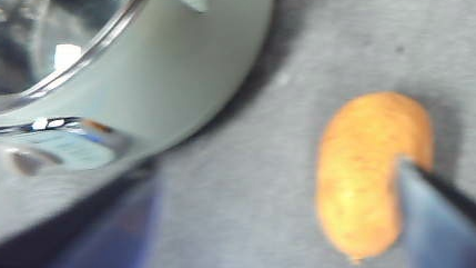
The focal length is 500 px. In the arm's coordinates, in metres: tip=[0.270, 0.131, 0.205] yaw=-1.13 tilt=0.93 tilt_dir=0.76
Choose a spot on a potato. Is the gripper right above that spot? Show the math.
Potato: at (378, 128)
Spot straight below the gripper: (405, 264)
Gap right in the picture ≈ 0.003 m
Gap up in the picture ≈ 0.064 m
Picture right, in the arm's axes = (cos(yaw), sin(yaw)) = (cos(-1.13), sin(-1.13)) = (0.427, -0.904)
Picture up, in the arm's axes = (-sin(yaw), cos(yaw)) = (0.904, 0.427)
Move = gap right × picture right + gap up × picture up = 0.003 × (0.427, -0.904) + 0.064 × (0.904, 0.427) = (0.059, 0.025) m
Target = tip + move = (0.270, 0.131) + (0.059, 0.025) = (0.329, 0.156) m
Distance to move = √(0.059² + 0.025²) = 0.064 m
Lined up (within 0.02 m)? 0.064 ≥ 0.02, so no
